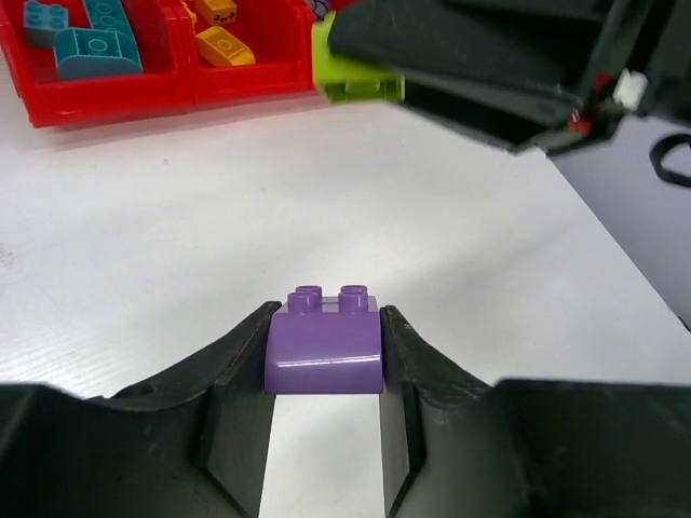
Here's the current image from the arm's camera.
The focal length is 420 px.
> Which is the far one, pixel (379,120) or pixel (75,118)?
pixel (379,120)
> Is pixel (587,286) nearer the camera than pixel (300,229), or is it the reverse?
pixel (300,229)
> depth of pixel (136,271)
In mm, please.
306 millimeters
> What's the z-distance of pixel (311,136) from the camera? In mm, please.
433 millimeters
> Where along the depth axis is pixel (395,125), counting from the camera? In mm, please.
490 millimeters
